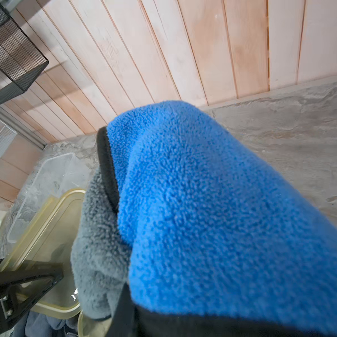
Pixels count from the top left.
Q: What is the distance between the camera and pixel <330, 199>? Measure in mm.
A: The camera sees pixel <330, 199> at a depth of 297 millimetres.
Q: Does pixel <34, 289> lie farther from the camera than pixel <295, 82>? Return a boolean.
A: false
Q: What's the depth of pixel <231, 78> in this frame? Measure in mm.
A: Along the camera's viewing axis, pixel <231, 78> is 457 millimetres out.
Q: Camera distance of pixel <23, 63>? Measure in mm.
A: The camera is separated from pixel <23, 63> by 455 millimetres.
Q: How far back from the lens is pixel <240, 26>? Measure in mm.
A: Pixel <240, 26> lies at roughly 374 millimetres from the camera.
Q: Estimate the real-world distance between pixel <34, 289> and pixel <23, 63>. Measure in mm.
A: Measured in 3D, the distance from pixel <34, 289> to pixel <23, 63> is 508 millimetres.
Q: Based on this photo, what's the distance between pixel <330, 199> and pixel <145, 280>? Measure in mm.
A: The segment joining pixel <330, 199> and pixel <145, 280> has a length of 333 millimetres.
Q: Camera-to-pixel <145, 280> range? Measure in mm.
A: Relative to the camera, pixel <145, 280> sits at a depth of 63 millimetres.
